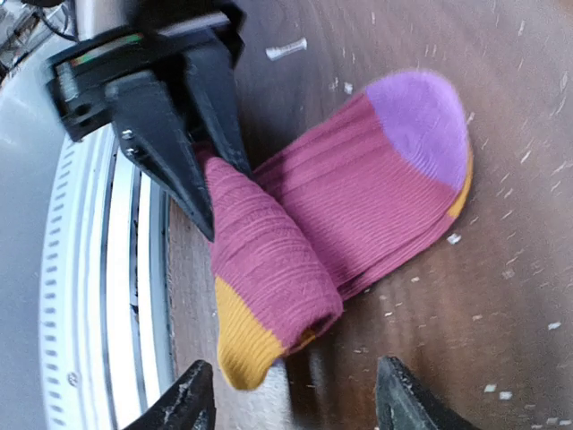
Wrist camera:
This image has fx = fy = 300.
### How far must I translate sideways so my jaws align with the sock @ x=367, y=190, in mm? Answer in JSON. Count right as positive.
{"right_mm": 34}

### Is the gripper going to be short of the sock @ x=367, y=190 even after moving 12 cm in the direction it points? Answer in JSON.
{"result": false}

